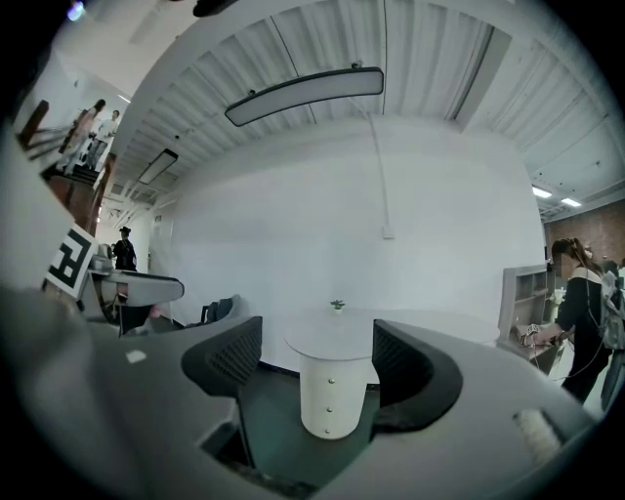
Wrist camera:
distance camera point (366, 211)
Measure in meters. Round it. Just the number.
1.08
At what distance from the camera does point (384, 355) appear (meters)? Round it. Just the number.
0.07
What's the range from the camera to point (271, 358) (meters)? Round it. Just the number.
1.17
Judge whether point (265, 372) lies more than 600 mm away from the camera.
yep
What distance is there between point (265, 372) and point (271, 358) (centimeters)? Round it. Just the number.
20
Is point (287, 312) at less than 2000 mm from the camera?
yep
